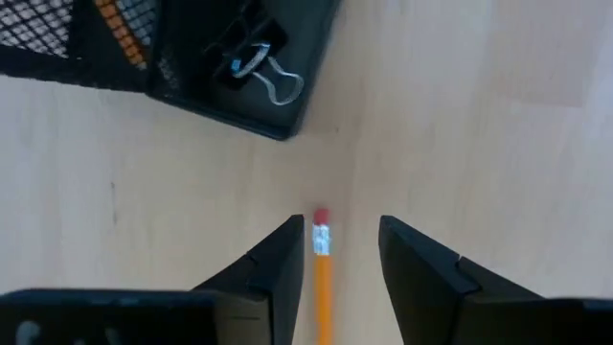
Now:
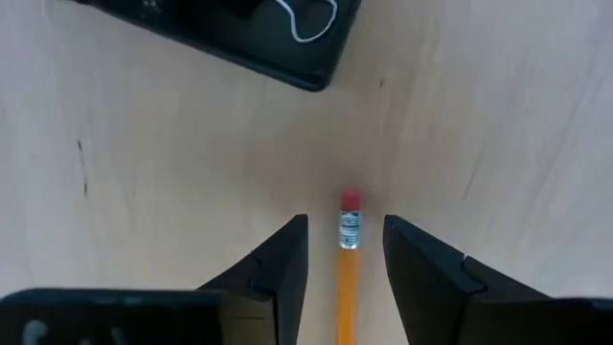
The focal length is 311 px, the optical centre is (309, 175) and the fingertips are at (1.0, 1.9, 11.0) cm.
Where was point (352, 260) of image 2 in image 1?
[326, 265]
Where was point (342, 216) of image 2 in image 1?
[315, 227]
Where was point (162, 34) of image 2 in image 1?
[177, 106]
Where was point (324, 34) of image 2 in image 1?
[296, 98]
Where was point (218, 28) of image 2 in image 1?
[219, 99]
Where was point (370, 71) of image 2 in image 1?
[327, 122]
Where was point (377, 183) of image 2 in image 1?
[339, 202]
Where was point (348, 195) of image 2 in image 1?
[318, 212]
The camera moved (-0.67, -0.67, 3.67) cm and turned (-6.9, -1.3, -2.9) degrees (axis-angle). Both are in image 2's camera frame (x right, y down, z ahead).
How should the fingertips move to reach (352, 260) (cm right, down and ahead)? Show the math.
Match in image 1: (326, 265)
Lens distortion: small
With the camera's turn undone = (326, 265) rotated by (6.9, 1.3, 2.9) degrees = (329, 227)
Shift in y = 227 - 260 = -33 px
Pixels from centre = 227 - 175 = 52 px
Depth = (focal length * move down - pixels from centre * move ahead) / shift = (311 * (-0.67) - 52 * 3.67) / (-33) = (-208.37 - 190.84) / (-33) = -399.21 / (-33) = 12.1 cm
Right of the camera = (x - centre x) * depth / focal length = (352 - 309) * 12.1 / 311 = 1.7 cm
Down from the camera = (y - centre y) * depth / focal length = (260 - 175) * 12.1 / 311 = 3.3 cm
Offset = (right, down, depth) - fingertips = (1.7, 3.3, 12.1) - (1.0, 1.9, 11.0) = (0.7, 1.4, 1.1) cm
Between the fingers? maybe
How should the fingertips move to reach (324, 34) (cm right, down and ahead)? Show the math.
Match in image 1: (296, 98)
Lens distortion: small, but the point shifts too little to triangulate reliably
Depth by eye ≈ 9.6 cm
Right of the camera = (x - centre x) * depth / focal length = (324 - 309) * 9.6 / 311 = 0.5 cm
Down from the camera = (y - centre y) * depth / focal length = (34 - 175) * 9.6 / 311 = -4.4 cm
Offset = (right, down, depth) - fingertips = (0.5, -4.4, 9.6) - (1.0, 1.9, 11.0) = (-0.5, -6.3, -1.4) cm
Between the fingers? no
